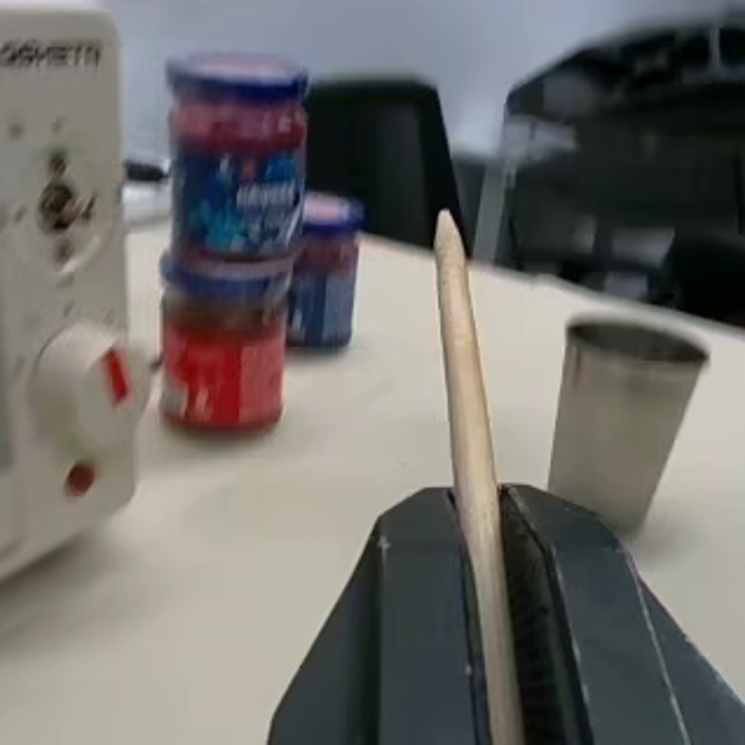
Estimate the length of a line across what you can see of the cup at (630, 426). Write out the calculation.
Physical size ≈ 5.4 cm
Endpoints: (558, 398), (674, 444)
Size in the image = √((674 − 558)² + (444 − 398)²) = 125 px
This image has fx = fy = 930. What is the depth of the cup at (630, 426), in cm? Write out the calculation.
Distance = focal length × physical size / size in the image = 930 × 5.4 / 125 = 40.2 cm
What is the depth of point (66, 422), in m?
0.29
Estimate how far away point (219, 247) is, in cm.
39.8
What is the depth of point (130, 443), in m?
0.33
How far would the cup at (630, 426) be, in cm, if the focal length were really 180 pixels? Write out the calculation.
Distance = focal length × physical size / size in the image = 180 × 5.4 / 125 = 7.8 cm
